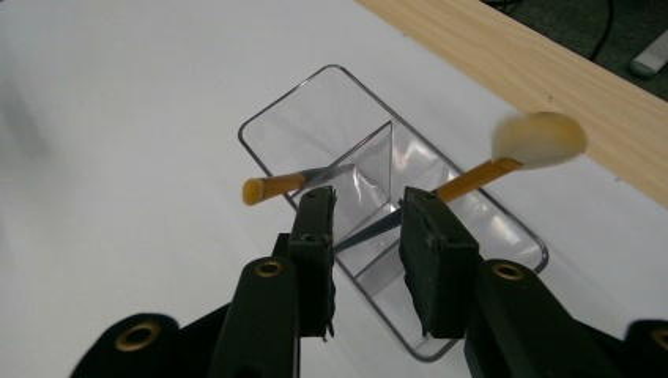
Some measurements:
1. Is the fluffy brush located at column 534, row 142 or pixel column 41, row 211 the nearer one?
The fluffy brush located at column 534, row 142
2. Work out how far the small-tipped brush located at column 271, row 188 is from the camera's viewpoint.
12.1 cm
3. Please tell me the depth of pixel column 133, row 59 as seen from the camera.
34.9 cm
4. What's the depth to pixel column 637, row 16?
109.1 cm
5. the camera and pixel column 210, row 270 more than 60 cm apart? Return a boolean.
False
